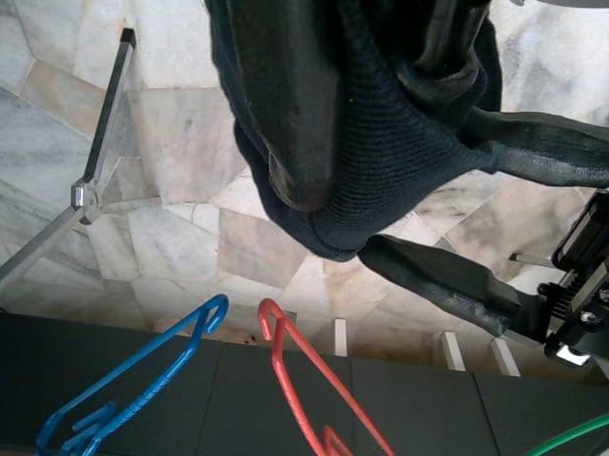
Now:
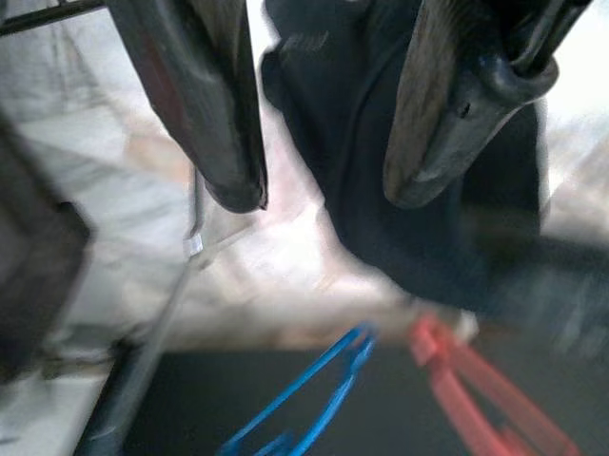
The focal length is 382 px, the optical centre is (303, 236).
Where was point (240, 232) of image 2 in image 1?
[140, 201]
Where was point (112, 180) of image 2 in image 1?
[2, 107]
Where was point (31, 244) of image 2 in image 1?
out of view
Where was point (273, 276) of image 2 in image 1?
[165, 259]
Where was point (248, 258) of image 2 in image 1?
[142, 233]
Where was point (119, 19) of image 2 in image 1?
on the gripper
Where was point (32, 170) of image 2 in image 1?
out of view
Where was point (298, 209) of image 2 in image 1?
[207, 194]
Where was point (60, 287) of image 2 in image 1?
out of view
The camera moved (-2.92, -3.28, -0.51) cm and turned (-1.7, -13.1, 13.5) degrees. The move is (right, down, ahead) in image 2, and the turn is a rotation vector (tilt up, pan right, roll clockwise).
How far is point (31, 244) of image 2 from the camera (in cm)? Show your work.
Match in image 1: out of view, so can't triangulate
Depth by eye ≈ 88.5 cm
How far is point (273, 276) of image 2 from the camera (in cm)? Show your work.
Match in image 1: (165, 259)
Lens distortion: small
With the camera's turn undone = (165, 259) rotated by (1.7, 13.1, -13.5) degrees = (264, 267)
Parallax in x = 264 − 273 = -9 px, too small to triangulate
Depth by eye ≈ 123.0 cm
